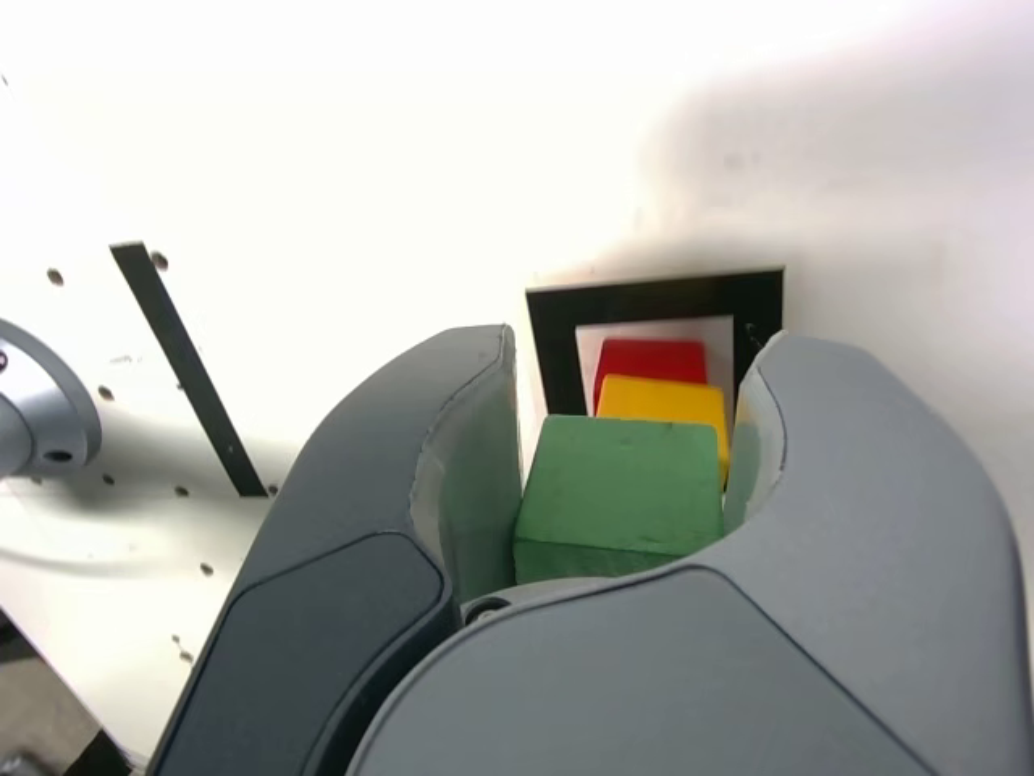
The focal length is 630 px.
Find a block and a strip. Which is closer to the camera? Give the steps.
Block: at (630, 396), depth ≈ 21.5 cm
Strip: at (131, 257), depth ≈ 28.8 cm
Comparison: 21.5 < 28.8
Closer: block
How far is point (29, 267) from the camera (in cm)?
30.4
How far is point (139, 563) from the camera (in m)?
0.418
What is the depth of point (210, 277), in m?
0.284
